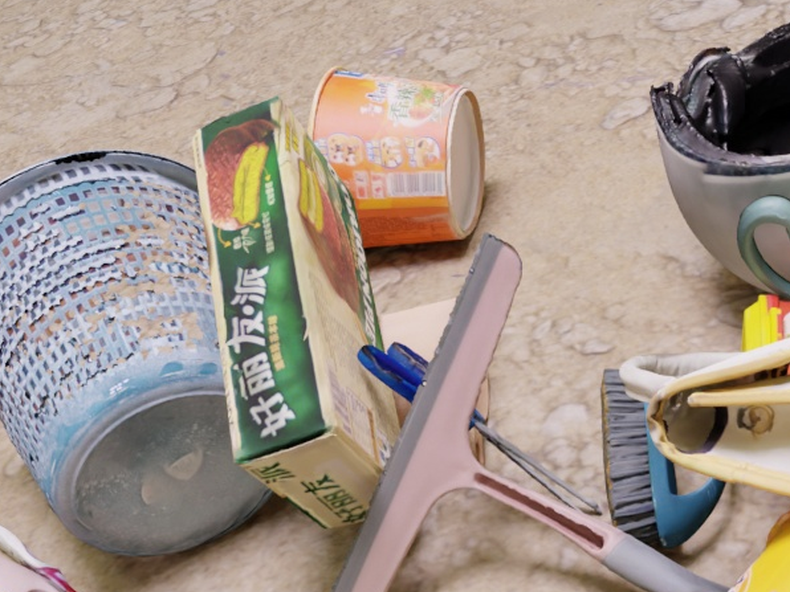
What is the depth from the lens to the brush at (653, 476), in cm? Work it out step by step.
Edges: (602, 378), (719, 500)
Real size across the view ~ 9.8 cm
Size in the image = sqrt((719 - 602)**2 + (500 - 378)**2) = 169 px
Focal length ~ 1220 px
Depth = focal length * real size / size in the image = 1220 * 9.8 / 169 = 70.7 cm
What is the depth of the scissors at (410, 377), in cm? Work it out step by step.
Edges: (368, 345), (584, 511)
Real size across the view ~ 15.7 cm
Size in the image = sqrt((584 - 368)**2 + (511 - 345)**2) = 272 px
Depth = focal length * real size / size in the image = 1220 * 15.7 / 272 = 70.4 cm
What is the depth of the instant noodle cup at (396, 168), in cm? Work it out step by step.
Edges: (396, 77), (396, 246)
Real size across the view ~ 13.7 cm
Size in the image = 246 - 77 = 169 px
Depth = focal length * real size / size in the image = 1220 * 13.7 / 169 = 98.9 cm
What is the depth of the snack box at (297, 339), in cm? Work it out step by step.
Edges: (273, 98), (327, 527)
Real size across the view ~ 25.8 cm
Size in the image = sqrt((327 - 273)**2 + (527 - 98)**2) = 432 px
Depth = focal length * real size / size in the image = 1220 * 25.8 / 432 = 72.9 cm
